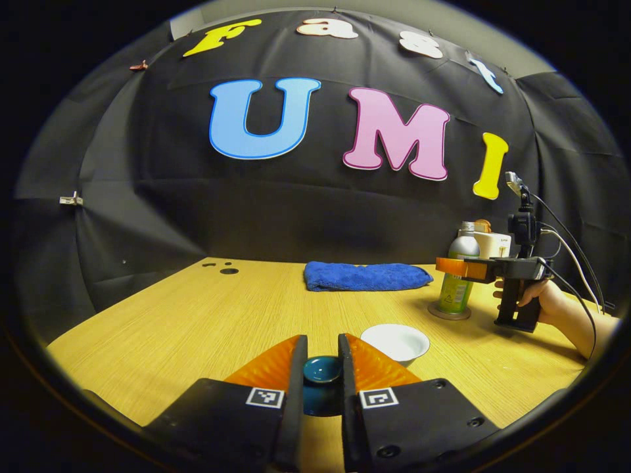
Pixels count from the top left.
Camera-to-wooden tabletop located at <218, 316> range, in m? Leave out the unit.
0.305
Between point <456, 297> and the wooden tabletop located at <218, 316>, how far is it, in m? Leave out the unit.
0.440
Now determine: point <331, 360> or point <361, 194>, which is farther from the camera?
point <361, 194>
Distance, point <475, 165> to point <361, 194>, in m? Leave out the unit.
0.508
How far is point <181, 233> to point <383, 297>, in m? Leave out the unit.
0.667
